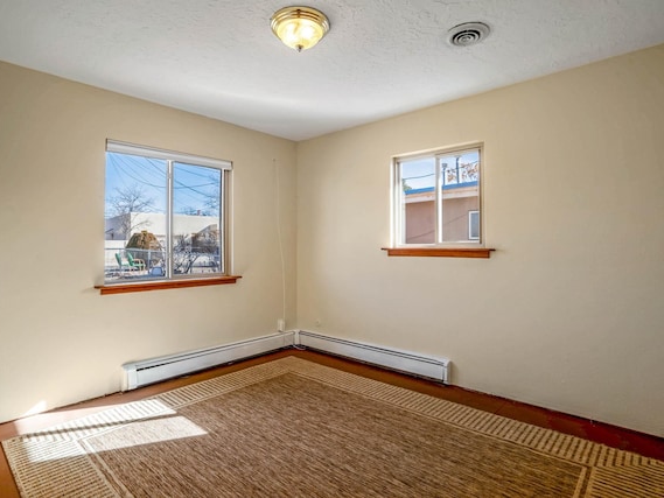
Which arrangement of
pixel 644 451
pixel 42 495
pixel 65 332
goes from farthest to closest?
pixel 65 332, pixel 644 451, pixel 42 495

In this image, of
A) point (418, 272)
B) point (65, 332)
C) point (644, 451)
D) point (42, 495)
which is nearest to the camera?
point (42, 495)

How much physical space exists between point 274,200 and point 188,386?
2.12 metres

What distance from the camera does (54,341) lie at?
265cm

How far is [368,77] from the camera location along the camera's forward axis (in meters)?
2.70

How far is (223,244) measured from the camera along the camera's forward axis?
381 cm

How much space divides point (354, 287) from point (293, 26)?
8.30 feet

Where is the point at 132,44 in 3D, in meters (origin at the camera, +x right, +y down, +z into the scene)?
(-1.22, -1.24, 2.24)

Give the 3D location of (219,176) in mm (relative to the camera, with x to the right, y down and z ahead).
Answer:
(-1146, -741, 3769)

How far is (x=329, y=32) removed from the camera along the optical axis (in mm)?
2121

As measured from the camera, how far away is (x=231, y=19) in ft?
6.54

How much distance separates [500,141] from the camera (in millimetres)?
2899

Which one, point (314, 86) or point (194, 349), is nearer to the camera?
point (314, 86)

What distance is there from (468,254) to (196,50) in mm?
2461

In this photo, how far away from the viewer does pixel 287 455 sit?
208 centimetres

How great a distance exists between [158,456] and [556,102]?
3.42m

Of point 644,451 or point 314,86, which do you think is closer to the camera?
point 644,451

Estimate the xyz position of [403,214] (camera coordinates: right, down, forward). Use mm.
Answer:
(694, -342, 3611)

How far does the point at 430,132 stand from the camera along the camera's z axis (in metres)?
3.28

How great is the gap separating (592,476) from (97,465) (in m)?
2.57

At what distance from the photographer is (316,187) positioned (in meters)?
4.21

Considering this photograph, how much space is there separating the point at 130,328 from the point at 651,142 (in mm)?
3942
